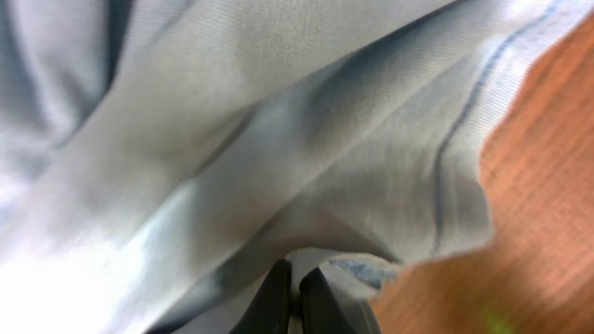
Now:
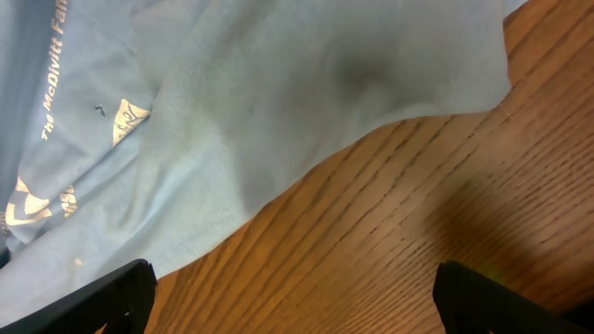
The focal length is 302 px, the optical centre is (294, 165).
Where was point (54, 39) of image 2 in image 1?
out of view
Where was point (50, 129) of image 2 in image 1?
out of view
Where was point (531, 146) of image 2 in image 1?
[525, 197]
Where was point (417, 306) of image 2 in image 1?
out of view
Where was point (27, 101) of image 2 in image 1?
out of view
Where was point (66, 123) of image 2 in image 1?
out of view
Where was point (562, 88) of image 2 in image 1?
[551, 129]
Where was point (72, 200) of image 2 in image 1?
out of view
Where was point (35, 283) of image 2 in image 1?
out of view
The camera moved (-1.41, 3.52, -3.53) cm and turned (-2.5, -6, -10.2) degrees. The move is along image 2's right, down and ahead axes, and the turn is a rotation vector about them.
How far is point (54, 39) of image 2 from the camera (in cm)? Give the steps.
Match in image 1: out of view, so can't triangulate
Depth: about 16.1 cm
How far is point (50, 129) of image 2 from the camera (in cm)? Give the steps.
Match in image 1: out of view, so can't triangulate
Depth: about 18.1 cm
